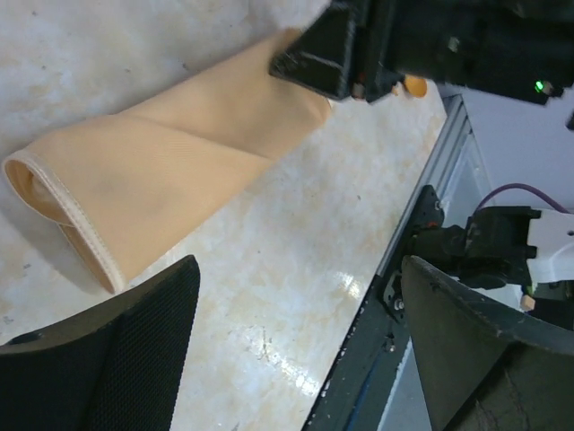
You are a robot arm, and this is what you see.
Q: Could you estimate how far the spot at [50, 211] is from the camera?
A: 20.6 centimeters
Q: what's the gap in depth from the spot at [439, 336] to the spot at [537, 169]
A: 58.6 centimeters
Q: From this vantage point, how far off is the spot at [272, 32]?
A: 34.4 centimeters
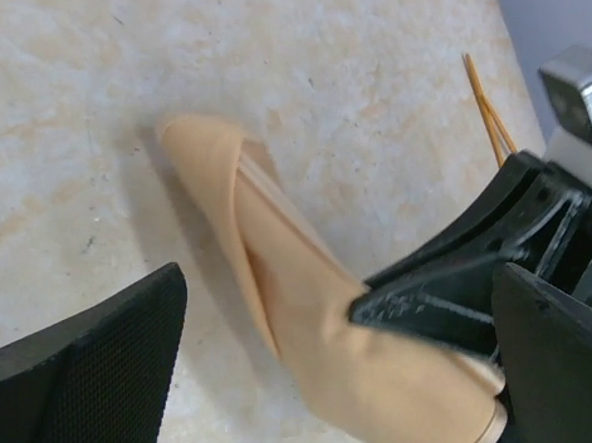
Q: Could you estimate how far the spot at [298, 64] is from the camera?
A: 43.9 centimeters
Q: what's the gap in depth from the spot at [258, 245] to the spot at [213, 367]
A: 6.2 centimeters
Q: From this vantage point, how far off is the spot at [410, 434]?
A: 28.9 centimeters
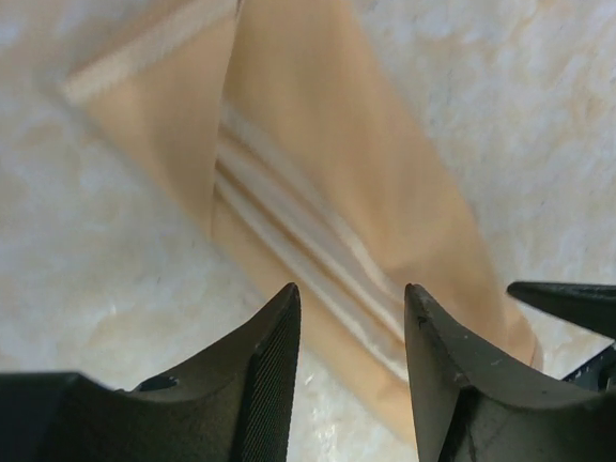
Q: Could you estimate how far the spot at [371, 98] is from the camera?
A: 19.7 centimeters
Q: From this vantage point, how far off is the spot at [380, 204]?
A: 21.2 centimeters
